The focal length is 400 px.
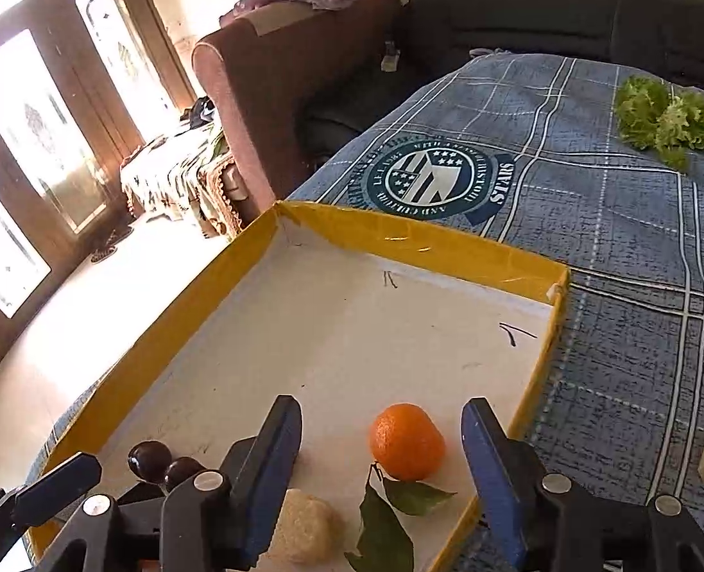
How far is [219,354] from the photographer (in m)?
0.263

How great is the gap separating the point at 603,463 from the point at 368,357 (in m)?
0.146

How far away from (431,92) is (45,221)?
293.3 cm

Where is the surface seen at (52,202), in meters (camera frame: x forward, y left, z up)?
(2.214, 2.196, 0.629)

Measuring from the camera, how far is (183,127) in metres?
2.270

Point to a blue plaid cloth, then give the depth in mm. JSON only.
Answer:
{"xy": [674, 259], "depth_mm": 200}

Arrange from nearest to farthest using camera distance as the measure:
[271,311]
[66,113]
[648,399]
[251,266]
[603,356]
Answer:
[648,399] < [603,356] < [271,311] < [251,266] < [66,113]

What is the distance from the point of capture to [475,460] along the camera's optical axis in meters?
0.094

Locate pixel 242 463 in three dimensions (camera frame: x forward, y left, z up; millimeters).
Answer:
(83, 26, -41)

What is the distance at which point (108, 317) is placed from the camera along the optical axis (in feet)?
5.898

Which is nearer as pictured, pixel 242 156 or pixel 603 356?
pixel 603 356

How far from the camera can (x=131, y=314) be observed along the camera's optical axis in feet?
5.662

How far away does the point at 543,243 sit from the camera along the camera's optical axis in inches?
10.11

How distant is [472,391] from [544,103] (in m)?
0.372

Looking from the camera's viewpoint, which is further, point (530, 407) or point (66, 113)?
point (66, 113)

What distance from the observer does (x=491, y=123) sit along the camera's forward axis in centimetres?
39.5

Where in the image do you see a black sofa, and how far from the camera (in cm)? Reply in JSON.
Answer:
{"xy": [610, 34], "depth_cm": 88.8}

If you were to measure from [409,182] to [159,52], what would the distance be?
3.233m

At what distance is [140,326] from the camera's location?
164.2cm
